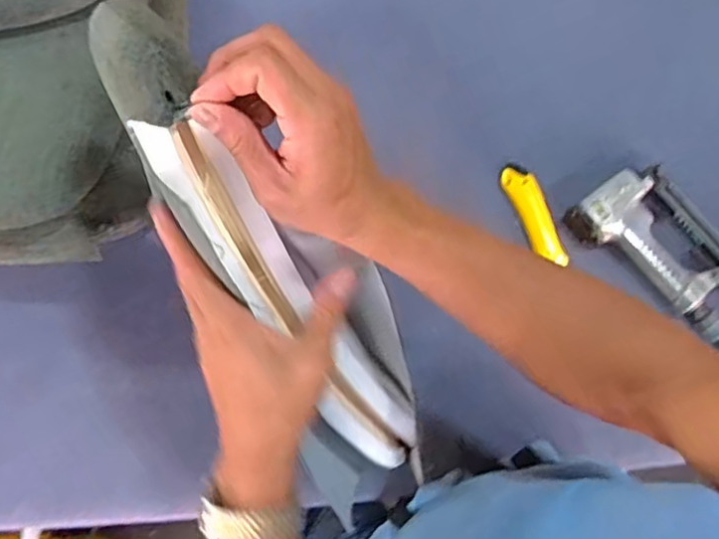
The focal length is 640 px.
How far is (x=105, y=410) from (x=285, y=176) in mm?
519

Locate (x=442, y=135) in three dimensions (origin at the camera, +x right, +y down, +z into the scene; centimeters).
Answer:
(11.2, -18.2, 84.9)

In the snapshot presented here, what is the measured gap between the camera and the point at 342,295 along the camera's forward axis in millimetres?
401

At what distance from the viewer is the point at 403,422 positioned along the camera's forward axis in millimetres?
525

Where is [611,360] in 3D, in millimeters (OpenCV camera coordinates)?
(155, 56, 384)

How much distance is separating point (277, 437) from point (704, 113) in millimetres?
684

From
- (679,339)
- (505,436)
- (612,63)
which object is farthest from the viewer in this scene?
(612,63)

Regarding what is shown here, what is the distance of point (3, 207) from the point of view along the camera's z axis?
59.9 cm

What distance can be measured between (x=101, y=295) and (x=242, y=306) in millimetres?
432

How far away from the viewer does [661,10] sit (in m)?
0.78

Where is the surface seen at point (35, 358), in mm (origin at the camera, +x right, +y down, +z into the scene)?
(-371, 101, 761)

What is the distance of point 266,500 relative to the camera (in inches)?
15.05

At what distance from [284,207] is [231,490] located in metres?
0.18

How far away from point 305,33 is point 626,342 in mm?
624

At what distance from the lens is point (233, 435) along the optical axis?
1.307ft

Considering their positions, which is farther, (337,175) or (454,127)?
(454,127)

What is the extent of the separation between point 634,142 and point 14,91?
0.72m

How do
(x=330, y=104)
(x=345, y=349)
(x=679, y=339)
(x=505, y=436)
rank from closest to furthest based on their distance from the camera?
(x=330, y=104) < (x=679, y=339) < (x=345, y=349) < (x=505, y=436)

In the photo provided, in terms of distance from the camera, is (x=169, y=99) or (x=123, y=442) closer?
(x=169, y=99)

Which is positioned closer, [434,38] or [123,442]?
[123,442]

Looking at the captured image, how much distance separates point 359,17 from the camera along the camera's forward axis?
82.5 centimetres

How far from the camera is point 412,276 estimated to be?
0.39m

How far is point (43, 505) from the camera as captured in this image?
734 mm
